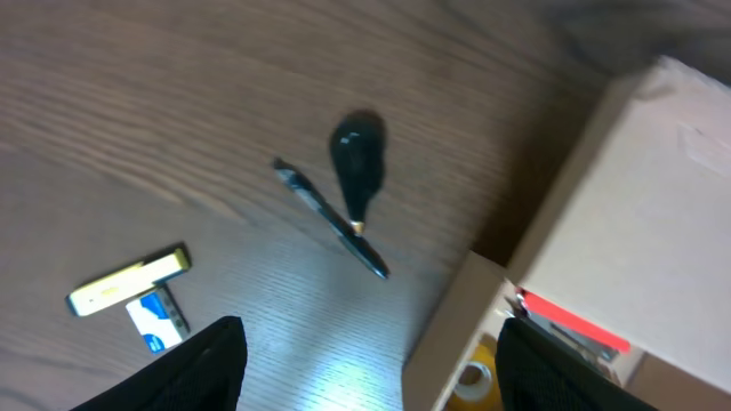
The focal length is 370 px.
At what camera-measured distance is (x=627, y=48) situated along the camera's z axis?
309 mm

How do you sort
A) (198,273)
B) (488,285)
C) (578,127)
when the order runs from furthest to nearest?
(198,273) > (578,127) > (488,285)

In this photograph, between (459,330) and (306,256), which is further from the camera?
(306,256)

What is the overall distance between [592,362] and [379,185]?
0.244 metres

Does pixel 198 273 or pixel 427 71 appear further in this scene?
pixel 198 273

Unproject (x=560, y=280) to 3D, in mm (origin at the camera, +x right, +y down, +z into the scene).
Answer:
(118, 46, 226)

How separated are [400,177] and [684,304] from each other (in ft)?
0.699

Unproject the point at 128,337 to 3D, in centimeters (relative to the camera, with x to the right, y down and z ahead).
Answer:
(-22.9, 12.6, 35.0)

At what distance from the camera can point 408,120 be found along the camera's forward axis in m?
0.322

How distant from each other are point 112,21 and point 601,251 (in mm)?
427

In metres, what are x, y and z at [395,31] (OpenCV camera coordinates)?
(0.023, -0.149, 0.316)

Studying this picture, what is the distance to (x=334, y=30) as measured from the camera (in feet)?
1.042

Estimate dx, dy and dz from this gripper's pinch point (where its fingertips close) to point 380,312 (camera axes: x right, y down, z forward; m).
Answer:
(0.012, 0.063, 0.243)

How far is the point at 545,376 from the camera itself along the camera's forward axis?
70mm

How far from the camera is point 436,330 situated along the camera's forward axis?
0.312 m

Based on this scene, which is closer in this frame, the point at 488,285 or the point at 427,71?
the point at 488,285

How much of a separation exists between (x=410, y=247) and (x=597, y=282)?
14.8 centimetres

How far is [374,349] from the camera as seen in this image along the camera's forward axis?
0.342m

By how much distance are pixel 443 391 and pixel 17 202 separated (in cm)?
40.9

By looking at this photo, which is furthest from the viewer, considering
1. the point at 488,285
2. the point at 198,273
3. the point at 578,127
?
the point at 198,273

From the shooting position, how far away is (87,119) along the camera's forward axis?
0.333 meters

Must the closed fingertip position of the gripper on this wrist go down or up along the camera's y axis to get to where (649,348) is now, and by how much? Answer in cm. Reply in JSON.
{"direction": "down", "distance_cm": 5.7}

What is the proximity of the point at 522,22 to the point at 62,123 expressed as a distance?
41.8 cm

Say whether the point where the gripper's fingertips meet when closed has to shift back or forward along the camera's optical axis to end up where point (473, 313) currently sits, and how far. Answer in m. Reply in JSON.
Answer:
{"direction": "forward", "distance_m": 0.159}

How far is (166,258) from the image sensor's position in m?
0.326

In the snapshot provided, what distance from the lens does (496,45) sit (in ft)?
1.028

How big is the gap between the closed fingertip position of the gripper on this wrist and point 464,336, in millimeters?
177
